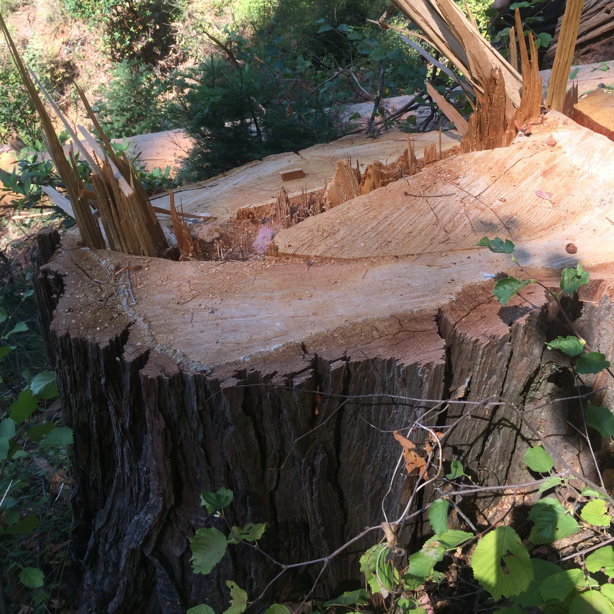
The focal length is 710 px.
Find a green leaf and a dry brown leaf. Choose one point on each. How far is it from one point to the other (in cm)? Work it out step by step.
Green leaf: at (499, 555), depth ≈ 98.6 cm
Dry brown leaf: at (410, 455), depth ≈ 106.7 cm
Offset across the image ≈ 16.6 cm
Depth offset = 106.7 - 98.6 = 8.1 cm
Straight-line distance = sqrt(offset across the image^2 + depth offset^2) = sqrt(16.6^2 + 8.1^2) = 18.5 cm
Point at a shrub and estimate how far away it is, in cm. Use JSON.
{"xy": [243, 116], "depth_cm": 236.1}
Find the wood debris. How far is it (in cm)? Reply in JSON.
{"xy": [181, 232], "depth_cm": 130.9}
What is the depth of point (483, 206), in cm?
124.6
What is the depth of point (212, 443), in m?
1.071
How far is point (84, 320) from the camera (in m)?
1.102
